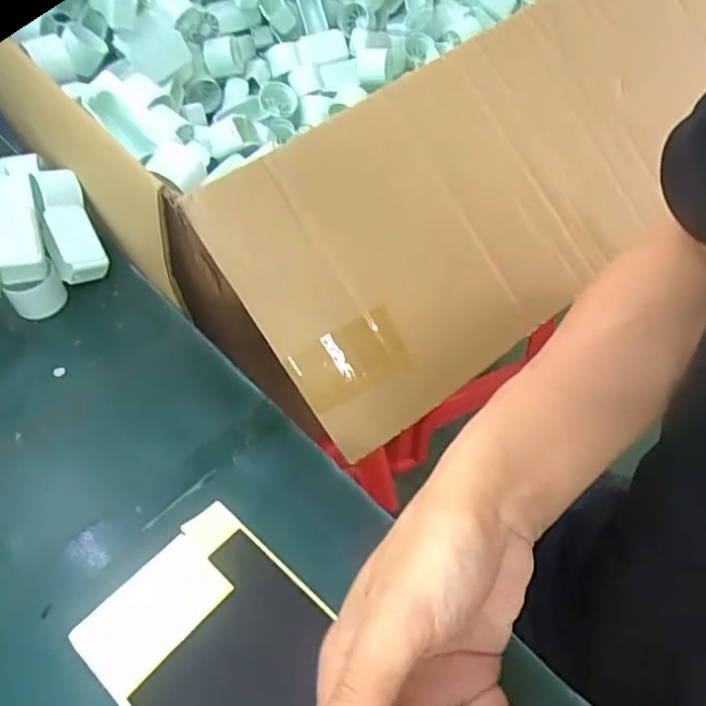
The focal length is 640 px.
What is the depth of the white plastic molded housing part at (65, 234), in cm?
50.4
